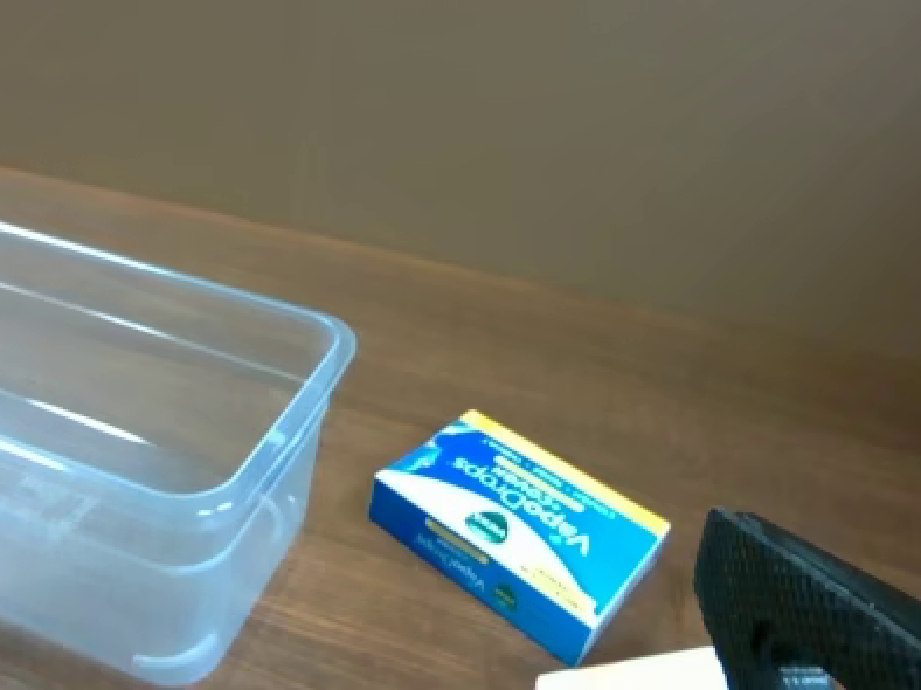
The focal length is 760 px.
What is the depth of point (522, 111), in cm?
57.0
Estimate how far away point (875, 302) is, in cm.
56.3
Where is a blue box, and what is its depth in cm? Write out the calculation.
Position in the image: (520, 527)
Endpoints: (418, 448), (623, 597)
Apparent span = sqrt((623 - 418)**2 + (597 - 448)**2) = 253 px
Actual span ~ 11.0 cm
Depth = focal length * actual span / apparent span = 760 * 11.0 / 253 = 33.0 cm
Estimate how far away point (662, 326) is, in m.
0.579
